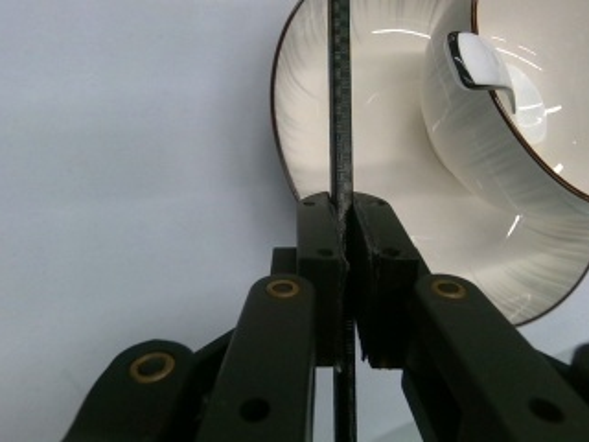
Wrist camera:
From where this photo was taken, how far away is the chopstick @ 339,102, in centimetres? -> 9.6 cm
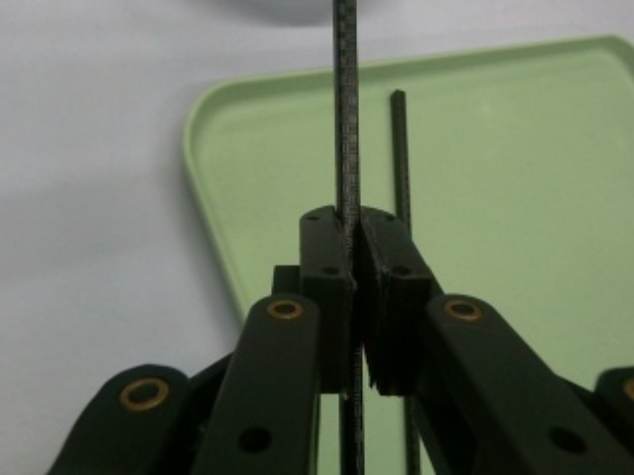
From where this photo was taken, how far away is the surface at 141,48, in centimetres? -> 18.3 cm
